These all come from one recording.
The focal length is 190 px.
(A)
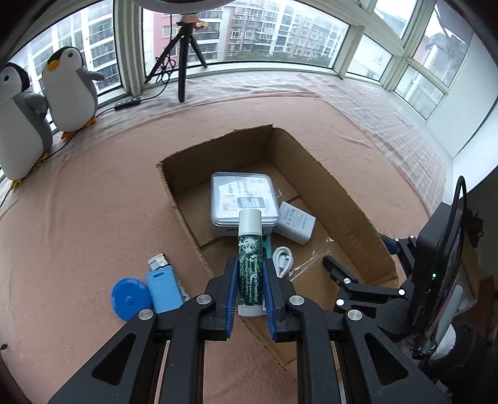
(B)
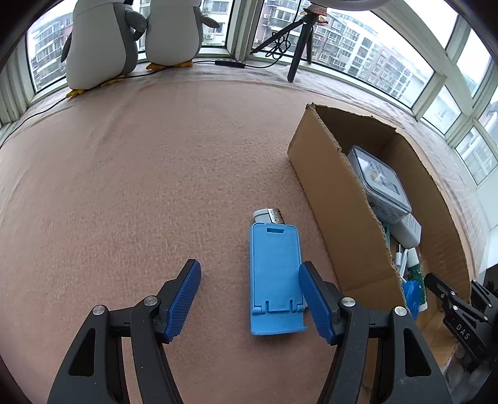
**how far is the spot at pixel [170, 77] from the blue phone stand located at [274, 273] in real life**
About 36.9 centimetres.

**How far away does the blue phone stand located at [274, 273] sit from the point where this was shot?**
About 11.7 centimetres.

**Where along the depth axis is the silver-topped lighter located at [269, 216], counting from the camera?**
About 14.9 centimetres.

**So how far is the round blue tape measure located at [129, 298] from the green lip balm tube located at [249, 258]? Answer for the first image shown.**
About 14.7 centimetres.

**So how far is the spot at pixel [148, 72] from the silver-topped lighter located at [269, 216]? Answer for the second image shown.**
About 39.5 centimetres.

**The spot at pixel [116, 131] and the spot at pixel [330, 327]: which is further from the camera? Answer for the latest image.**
The spot at pixel [116, 131].

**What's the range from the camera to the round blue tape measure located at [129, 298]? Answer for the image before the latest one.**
About 15.7 centimetres.

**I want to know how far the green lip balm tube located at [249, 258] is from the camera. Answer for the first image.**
About 11.4 centimetres.

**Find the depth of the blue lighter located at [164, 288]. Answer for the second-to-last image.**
About 17.0 centimetres.

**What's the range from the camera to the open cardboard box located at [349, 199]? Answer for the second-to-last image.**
About 20.6 centimetres.

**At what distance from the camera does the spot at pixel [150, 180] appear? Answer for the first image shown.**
About 24.6 centimetres.

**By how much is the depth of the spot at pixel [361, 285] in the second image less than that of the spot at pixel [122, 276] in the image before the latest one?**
6.8 centimetres.

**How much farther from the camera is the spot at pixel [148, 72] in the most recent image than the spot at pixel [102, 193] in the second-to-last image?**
5.8 centimetres.

